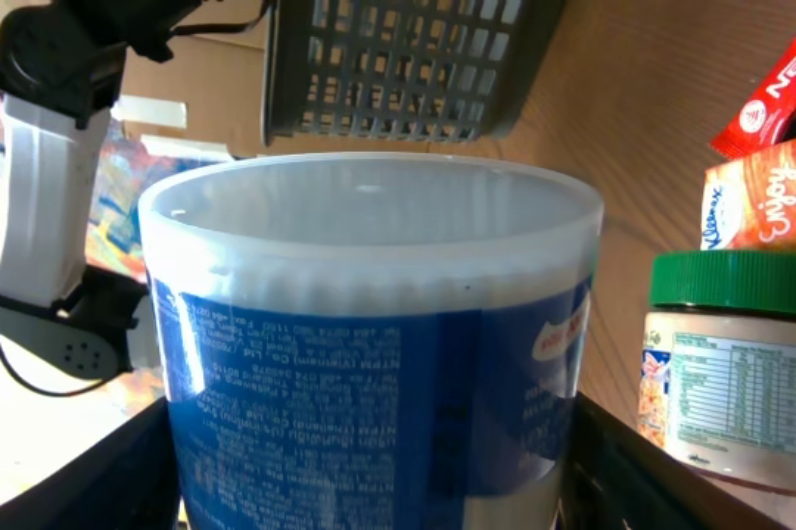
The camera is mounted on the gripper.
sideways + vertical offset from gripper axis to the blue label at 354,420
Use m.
It needs 0.000 m to the left and 0.026 m up.
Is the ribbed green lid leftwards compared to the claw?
No
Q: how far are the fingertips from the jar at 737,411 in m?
That's about 0.153 m.
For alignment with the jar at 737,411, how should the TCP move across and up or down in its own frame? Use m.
The sideways and vertical offset from the gripper's axis to the jar at 737,411 is 0.133 m to the right and 0.046 m down.
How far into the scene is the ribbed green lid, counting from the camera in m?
Looks like 0.172 m.
